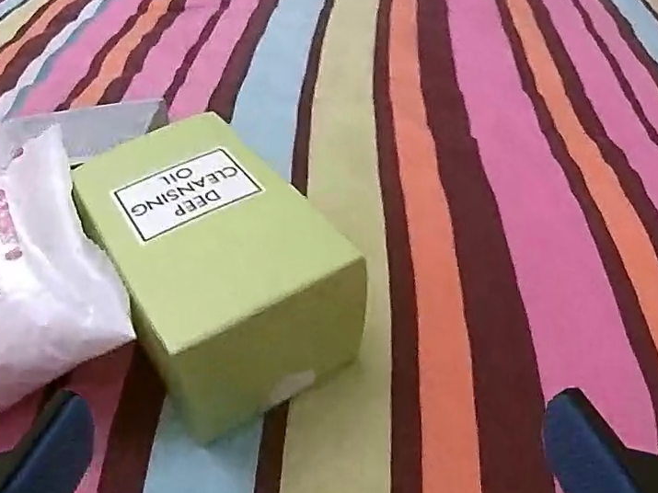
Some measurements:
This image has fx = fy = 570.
Input: Assuming the camera doesn't move, which way should the lime green box near (x=226, y=267) be pushed sideways so it sits in the horizontal centre of the image?
[A] left
[B] right
Output: B
Input: Is the lime green box near (x=226, y=267) too wide to fit between the fingers when they open to 1 inch?
[A] No
[B] Yes
Output: B
